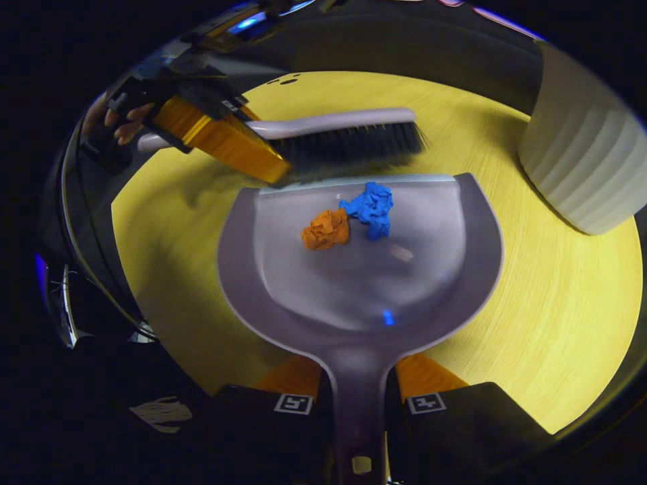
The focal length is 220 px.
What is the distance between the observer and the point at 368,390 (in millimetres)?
83

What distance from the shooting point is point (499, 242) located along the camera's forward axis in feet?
0.364

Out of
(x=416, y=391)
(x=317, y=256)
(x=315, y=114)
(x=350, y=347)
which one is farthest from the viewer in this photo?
(x=315, y=114)

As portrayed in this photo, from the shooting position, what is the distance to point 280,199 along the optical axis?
0.654 feet

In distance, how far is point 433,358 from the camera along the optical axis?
0.138 meters

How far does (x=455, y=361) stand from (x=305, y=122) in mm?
262

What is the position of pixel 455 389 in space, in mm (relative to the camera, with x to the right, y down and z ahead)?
(56, 76, 62)

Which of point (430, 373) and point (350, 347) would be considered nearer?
point (430, 373)

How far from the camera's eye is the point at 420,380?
7.6cm

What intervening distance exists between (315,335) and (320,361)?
0.125ft

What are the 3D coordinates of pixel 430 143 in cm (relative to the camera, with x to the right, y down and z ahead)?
(14.4, -15.9, 24.5)

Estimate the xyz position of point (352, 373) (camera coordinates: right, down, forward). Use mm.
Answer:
(13, 80, 96)

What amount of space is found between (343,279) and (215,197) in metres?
0.232

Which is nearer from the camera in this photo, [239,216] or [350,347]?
[350,347]

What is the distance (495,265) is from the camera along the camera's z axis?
0.107m

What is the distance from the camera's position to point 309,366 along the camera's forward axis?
0.105 metres

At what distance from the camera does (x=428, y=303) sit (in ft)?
0.467

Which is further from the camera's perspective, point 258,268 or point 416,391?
point 258,268

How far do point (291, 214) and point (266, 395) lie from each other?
0.533 ft

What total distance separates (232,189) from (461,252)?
28.7 centimetres

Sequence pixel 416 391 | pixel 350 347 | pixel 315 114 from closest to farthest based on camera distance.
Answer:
1. pixel 416 391
2. pixel 350 347
3. pixel 315 114

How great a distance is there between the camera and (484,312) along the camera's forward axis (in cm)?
14.2

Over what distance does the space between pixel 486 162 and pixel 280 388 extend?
34.7cm
